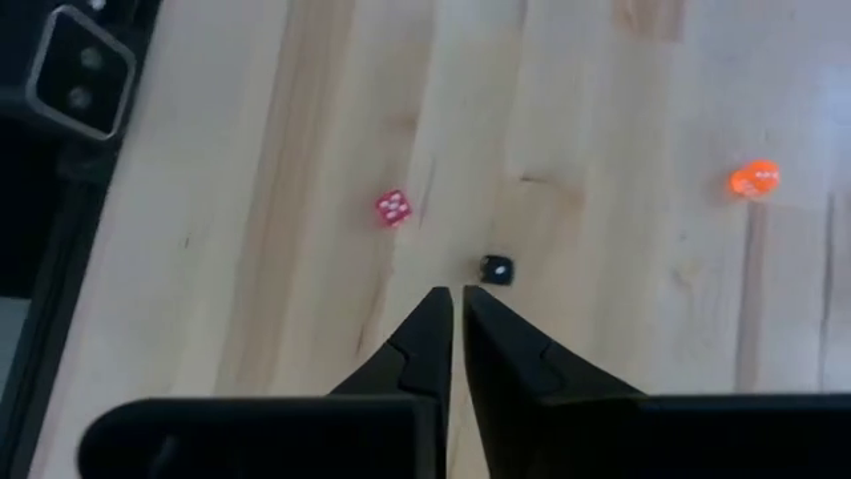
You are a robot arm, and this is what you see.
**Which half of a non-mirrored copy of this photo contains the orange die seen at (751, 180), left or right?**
right

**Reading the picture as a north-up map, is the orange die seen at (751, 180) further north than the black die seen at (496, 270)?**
yes

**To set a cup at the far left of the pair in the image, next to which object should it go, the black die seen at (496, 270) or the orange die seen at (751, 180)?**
the black die

